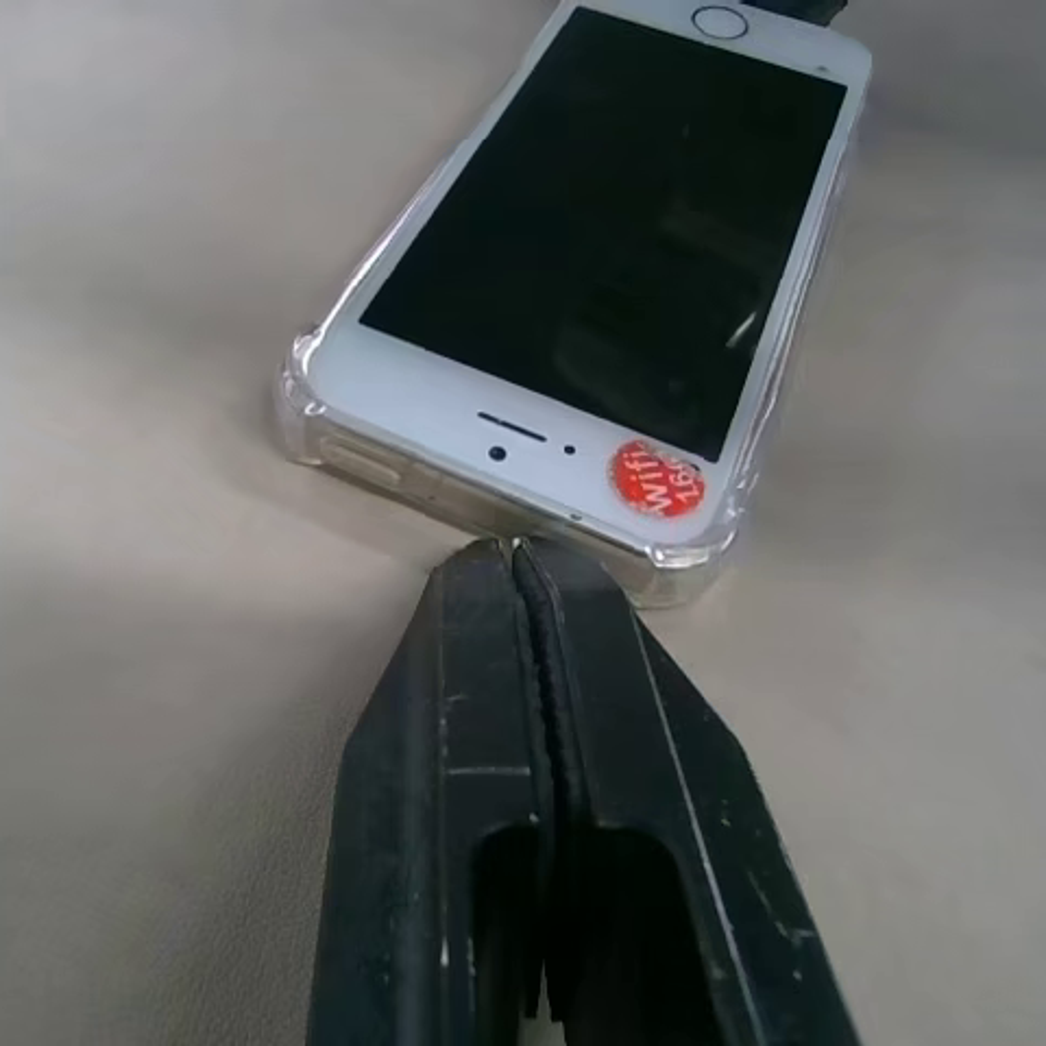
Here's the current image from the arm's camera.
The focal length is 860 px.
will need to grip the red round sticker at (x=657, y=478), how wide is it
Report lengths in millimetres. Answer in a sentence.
From the image, the width of the red round sticker at (x=657, y=478) is estimated at 12 millimetres.
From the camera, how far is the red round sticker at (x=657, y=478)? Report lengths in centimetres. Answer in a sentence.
From the viewpoint of this photo, the red round sticker at (x=657, y=478) is 10.6 centimetres away.
